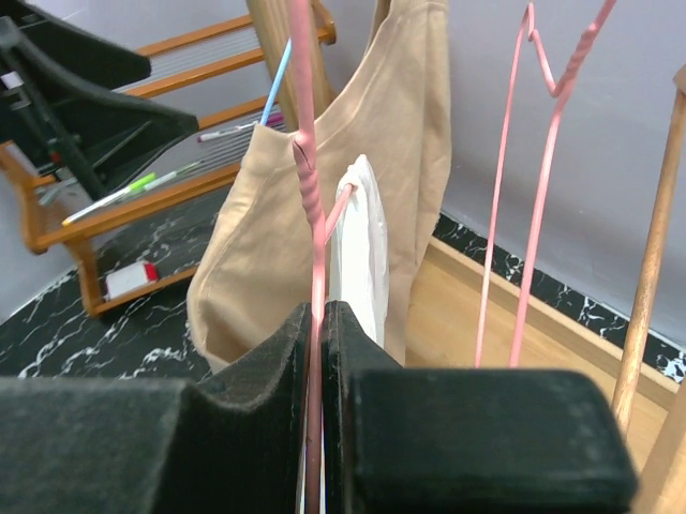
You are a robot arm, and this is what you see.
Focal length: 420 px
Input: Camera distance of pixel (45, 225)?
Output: 598 mm
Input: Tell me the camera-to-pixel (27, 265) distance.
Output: 719 mm
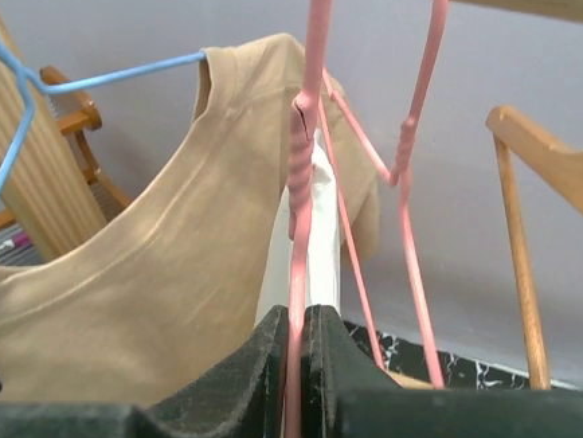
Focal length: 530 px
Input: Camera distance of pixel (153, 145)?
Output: 683 mm
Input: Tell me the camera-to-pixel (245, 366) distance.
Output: 95 mm
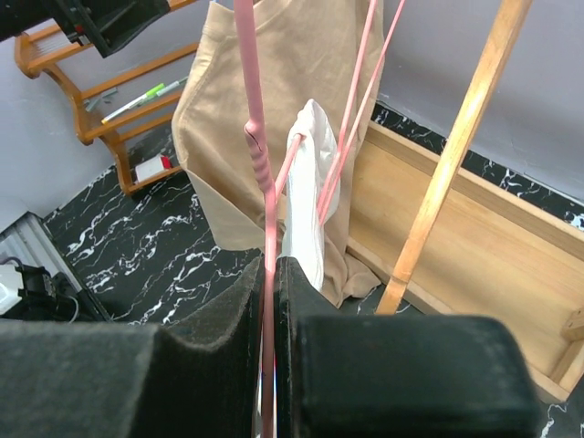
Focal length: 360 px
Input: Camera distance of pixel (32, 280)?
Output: 592 mm
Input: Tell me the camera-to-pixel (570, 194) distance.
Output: 618 mm
